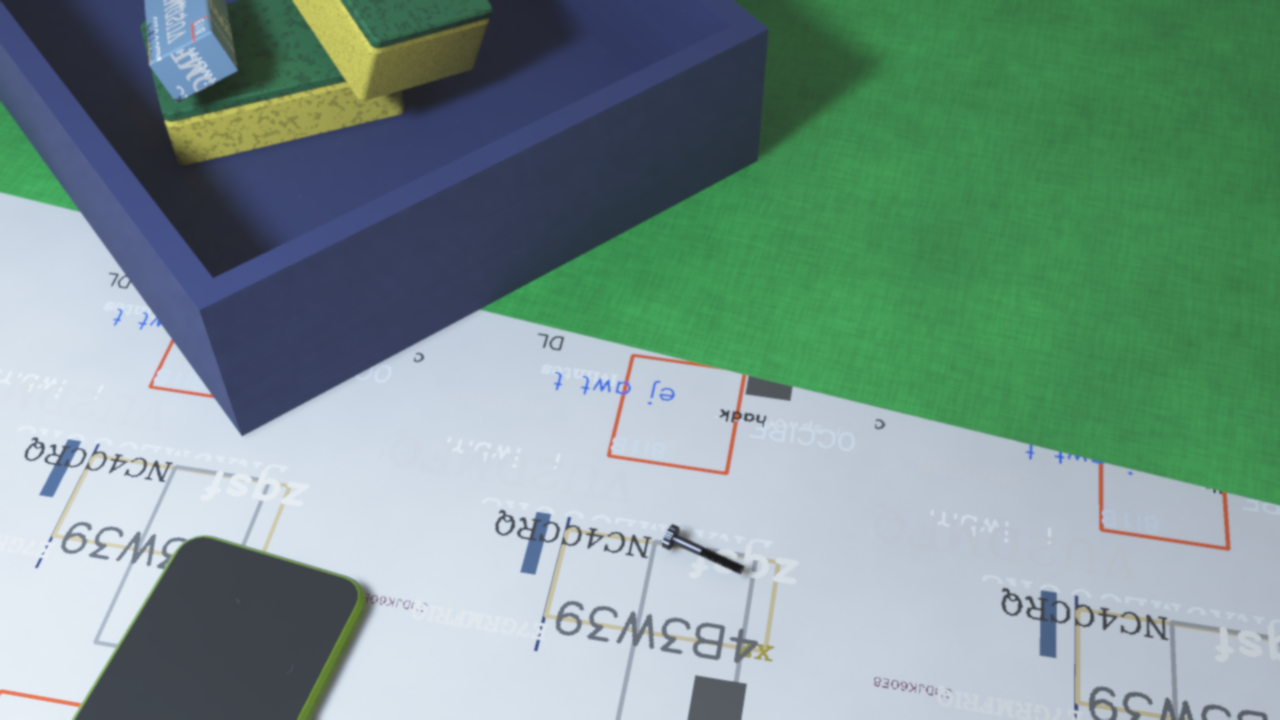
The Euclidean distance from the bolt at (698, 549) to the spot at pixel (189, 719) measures 18.5 cm.
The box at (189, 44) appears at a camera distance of 63.4 cm.
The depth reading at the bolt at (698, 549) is 56.0 cm.
